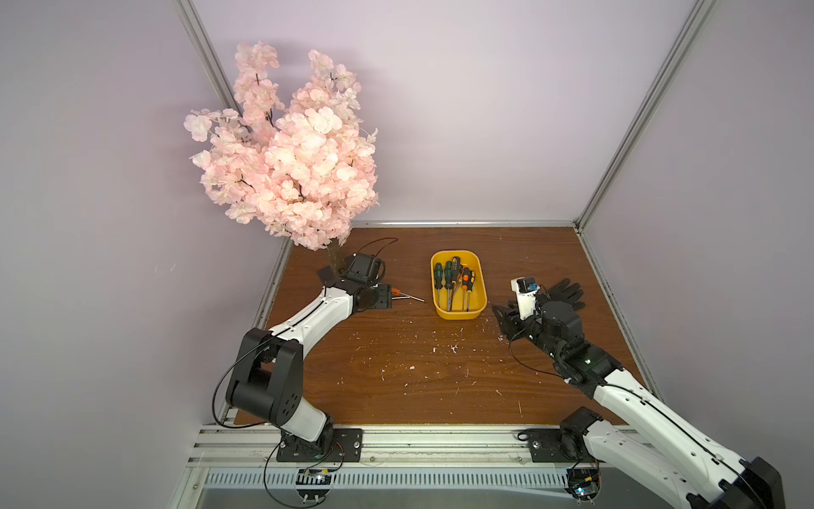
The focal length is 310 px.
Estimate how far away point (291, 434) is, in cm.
59.1
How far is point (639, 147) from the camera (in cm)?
95.3
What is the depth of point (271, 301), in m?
1.040
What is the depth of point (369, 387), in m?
0.844
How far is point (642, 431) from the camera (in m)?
0.483
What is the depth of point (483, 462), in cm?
73.0
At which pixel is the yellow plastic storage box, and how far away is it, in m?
(474, 305), 0.995 m
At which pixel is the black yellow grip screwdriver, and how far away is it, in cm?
(472, 274), 104.1 cm
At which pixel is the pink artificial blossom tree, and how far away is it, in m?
(301, 169), 0.591 m
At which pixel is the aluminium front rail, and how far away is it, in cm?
(408, 447), 76.2 cm
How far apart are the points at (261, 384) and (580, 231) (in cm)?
123.0
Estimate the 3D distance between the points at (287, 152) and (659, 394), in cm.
113.3
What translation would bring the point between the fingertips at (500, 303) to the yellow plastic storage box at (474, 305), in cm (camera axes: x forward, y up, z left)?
20.9, -4.1, 2.8
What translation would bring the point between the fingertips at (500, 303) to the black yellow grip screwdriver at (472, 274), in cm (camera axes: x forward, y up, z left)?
25.5, 5.4, 2.6
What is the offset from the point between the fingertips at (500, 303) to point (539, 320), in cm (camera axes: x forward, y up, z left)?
-11.5, -1.8, -5.5
